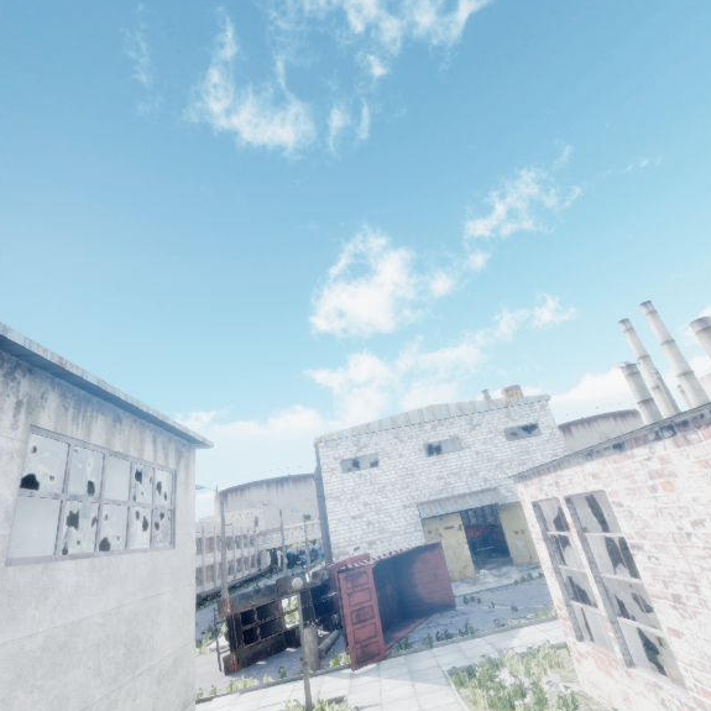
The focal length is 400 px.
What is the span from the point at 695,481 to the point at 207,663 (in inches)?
923

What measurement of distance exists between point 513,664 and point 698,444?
9038 millimetres

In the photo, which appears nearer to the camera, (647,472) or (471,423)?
(647,472)

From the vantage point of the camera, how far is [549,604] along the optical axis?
17.6 meters

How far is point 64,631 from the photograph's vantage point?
6.90 m

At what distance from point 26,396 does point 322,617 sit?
1978 centimetres

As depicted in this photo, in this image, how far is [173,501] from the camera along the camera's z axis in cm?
1158

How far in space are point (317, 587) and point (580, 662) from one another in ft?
50.1

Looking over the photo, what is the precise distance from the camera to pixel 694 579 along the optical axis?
5.65 m

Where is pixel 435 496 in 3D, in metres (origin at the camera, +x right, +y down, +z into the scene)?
(5.93, 10.28, 28.98)

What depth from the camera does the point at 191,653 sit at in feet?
36.4

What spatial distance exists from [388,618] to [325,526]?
15841mm

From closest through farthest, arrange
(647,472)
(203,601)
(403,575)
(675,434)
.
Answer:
(675,434) → (647,472) → (403,575) → (203,601)

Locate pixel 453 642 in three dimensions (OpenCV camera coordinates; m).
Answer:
(3.73, 10.83, 15.20)

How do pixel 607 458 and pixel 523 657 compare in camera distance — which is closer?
pixel 607 458

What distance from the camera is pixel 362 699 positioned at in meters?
11.9

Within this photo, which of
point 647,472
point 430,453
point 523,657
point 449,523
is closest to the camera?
point 647,472

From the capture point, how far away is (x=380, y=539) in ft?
91.9

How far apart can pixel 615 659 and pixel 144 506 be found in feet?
36.0

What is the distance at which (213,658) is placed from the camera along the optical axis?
21093 mm

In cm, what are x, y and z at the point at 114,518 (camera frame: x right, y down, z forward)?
(-736, 501, 1259)

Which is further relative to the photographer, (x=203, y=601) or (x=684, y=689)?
(x=203, y=601)

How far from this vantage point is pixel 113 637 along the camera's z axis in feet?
26.5
